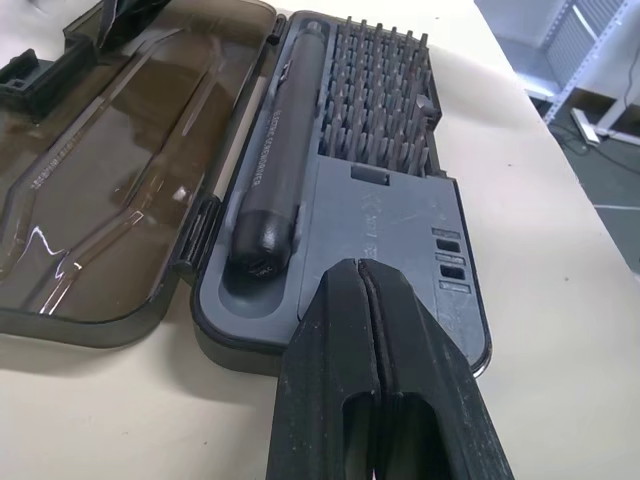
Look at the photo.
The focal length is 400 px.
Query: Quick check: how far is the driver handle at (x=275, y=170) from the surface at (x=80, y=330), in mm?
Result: approx 69 millimetres
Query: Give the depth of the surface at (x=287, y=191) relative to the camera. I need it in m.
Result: Somewhere near 0.118 metres.
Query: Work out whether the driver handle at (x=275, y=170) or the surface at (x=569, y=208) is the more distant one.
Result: Looks like the surface at (x=569, y=208).
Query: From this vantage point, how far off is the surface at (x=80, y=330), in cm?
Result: Looks like 9.6 centimetres.
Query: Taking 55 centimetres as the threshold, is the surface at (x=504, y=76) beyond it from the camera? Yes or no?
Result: No
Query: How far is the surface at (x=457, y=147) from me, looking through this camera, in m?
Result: Somewhere near 0.188 metres.
